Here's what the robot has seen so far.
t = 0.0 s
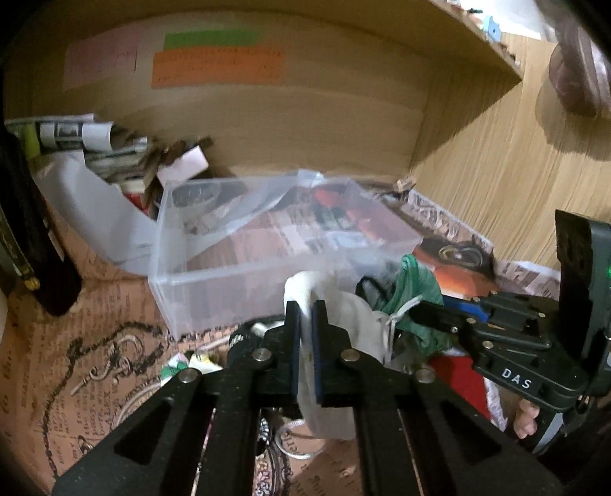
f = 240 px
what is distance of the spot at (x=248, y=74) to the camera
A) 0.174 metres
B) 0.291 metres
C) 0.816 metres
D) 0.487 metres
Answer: B
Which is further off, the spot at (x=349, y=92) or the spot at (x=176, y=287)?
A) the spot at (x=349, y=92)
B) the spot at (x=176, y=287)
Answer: A
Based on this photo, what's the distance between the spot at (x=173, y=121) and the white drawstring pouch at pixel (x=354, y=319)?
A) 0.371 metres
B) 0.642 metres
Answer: A
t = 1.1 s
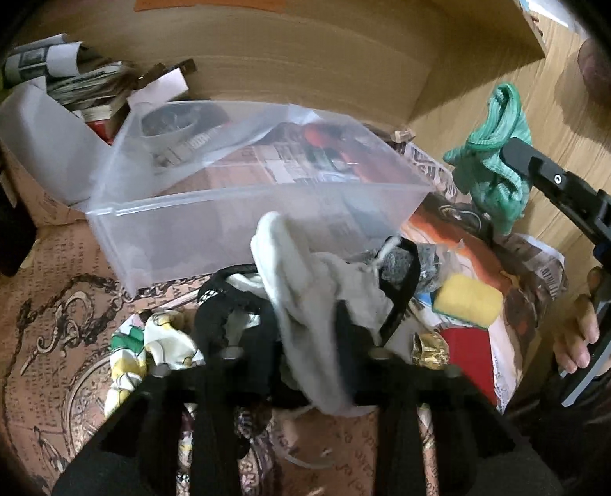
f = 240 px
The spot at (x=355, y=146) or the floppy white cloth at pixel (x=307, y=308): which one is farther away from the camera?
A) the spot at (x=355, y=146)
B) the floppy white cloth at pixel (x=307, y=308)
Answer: A
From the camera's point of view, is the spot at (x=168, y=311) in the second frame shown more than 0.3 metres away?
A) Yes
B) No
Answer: B
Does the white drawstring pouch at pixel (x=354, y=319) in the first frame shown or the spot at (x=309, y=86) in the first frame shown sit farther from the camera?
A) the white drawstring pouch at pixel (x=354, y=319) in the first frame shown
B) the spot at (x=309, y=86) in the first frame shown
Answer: B
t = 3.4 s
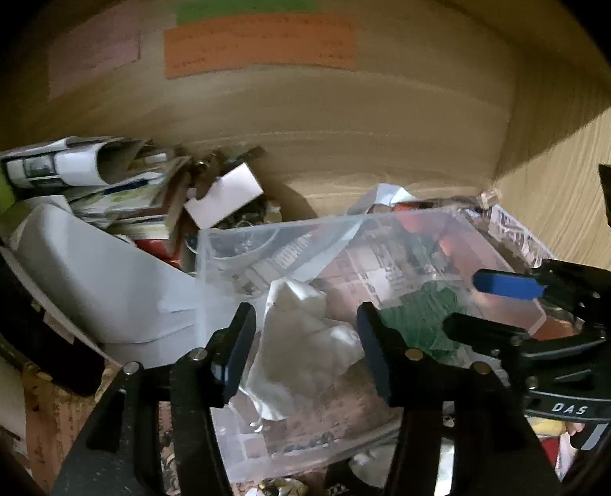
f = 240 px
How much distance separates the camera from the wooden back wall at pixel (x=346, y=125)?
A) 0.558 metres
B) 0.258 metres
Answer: B
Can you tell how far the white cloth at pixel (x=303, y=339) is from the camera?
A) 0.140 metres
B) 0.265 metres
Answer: A
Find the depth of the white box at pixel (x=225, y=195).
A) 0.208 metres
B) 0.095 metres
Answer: A
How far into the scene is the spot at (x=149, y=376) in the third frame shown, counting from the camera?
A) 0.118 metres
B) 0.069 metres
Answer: B
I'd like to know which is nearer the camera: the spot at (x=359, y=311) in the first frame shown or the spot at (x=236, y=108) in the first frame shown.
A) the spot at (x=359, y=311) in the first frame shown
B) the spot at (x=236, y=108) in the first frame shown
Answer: A
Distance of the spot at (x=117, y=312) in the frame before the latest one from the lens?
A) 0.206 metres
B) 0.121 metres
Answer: B
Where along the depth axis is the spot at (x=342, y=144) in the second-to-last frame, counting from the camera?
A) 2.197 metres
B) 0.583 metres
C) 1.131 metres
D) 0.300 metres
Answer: D
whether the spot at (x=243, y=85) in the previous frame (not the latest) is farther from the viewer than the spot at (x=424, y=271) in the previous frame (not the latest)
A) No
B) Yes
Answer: B
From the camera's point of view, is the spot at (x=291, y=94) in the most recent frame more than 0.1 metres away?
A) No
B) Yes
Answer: B
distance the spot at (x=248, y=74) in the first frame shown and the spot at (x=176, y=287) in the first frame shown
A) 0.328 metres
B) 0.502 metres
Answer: A
